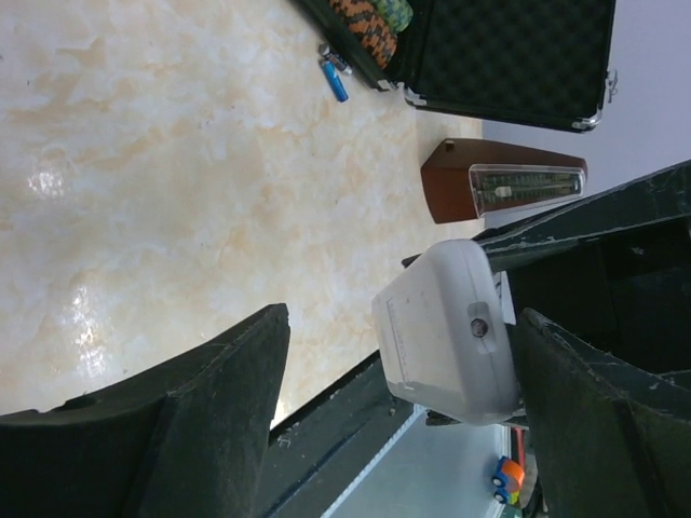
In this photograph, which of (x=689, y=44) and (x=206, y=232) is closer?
(x=206, y=232)

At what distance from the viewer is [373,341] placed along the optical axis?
0.556 meters

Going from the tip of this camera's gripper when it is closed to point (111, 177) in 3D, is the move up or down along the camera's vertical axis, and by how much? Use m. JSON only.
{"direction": "up", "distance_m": 0.069}

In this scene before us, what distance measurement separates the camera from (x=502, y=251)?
18.0cm

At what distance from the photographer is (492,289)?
12.7 cm

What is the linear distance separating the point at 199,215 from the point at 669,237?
0.974 ft

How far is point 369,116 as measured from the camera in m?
0.516

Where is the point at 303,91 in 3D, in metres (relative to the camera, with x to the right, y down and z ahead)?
(-0.037, -0.153, 0.430)

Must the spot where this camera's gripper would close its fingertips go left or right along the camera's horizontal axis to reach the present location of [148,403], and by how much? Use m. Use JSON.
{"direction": "left", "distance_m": 0.048}

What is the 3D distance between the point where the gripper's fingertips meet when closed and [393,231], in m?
0.432

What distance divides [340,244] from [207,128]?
187mm

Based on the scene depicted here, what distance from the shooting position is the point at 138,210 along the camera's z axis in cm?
31.6

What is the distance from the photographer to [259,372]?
11.8 cm

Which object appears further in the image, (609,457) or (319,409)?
(319,409)

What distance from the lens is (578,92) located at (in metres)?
0.466

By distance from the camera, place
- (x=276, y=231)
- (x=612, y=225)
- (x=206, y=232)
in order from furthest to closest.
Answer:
(x=276, y=231) > (x=206, y=232) > (x=612, y=225)

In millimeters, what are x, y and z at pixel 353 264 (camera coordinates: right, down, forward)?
(10, 6, 511)

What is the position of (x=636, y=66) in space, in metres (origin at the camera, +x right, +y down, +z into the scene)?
(0.458, -0.305, 0.684)

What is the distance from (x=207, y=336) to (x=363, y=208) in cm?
22.7

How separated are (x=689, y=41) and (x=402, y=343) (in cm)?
77.5

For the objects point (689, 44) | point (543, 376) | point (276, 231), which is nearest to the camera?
point (543, 376)

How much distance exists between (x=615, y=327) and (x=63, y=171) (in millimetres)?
299

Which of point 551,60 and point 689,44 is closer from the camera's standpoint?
point 551,60

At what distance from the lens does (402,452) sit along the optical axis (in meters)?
0.622

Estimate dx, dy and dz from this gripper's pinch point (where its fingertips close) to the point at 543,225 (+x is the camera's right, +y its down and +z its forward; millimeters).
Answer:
(63, -33, 32)

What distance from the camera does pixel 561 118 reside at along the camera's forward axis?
18.27 inches

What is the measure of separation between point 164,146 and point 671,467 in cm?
33.2
